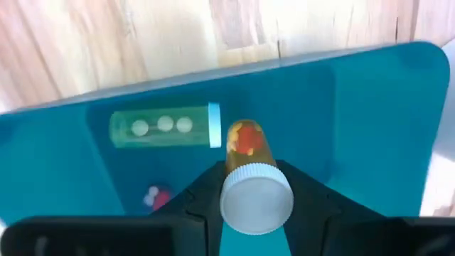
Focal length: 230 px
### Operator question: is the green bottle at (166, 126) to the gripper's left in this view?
Yep

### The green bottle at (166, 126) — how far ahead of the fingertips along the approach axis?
The green bottle at (166, 126): 37 mm.

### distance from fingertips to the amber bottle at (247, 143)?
I'd put it at 18 mm.

